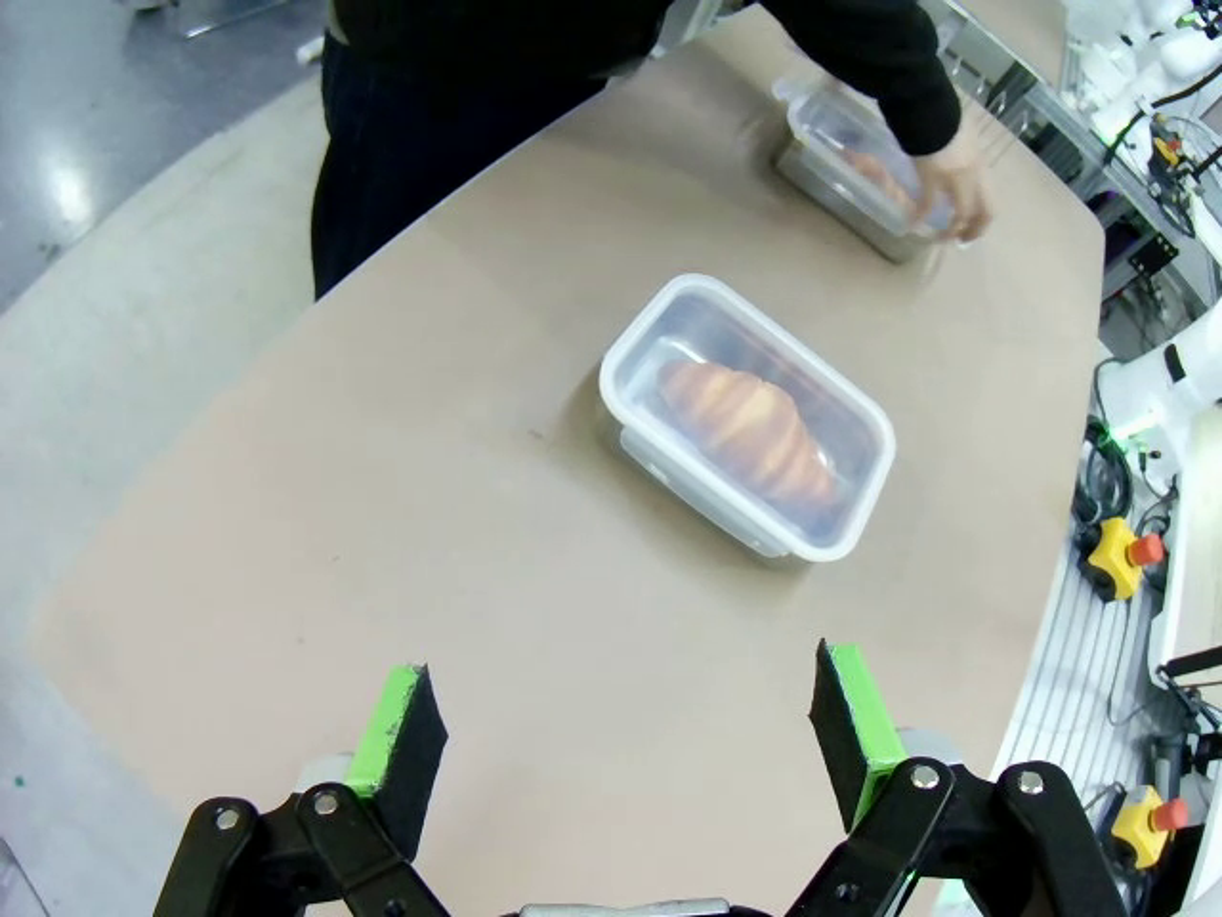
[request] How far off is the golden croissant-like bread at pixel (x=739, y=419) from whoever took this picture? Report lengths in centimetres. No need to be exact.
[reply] 44 centimetres
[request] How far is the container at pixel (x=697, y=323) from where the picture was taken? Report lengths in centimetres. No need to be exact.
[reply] 46 centimetres
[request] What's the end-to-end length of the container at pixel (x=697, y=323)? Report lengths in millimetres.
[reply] 191 millimetres
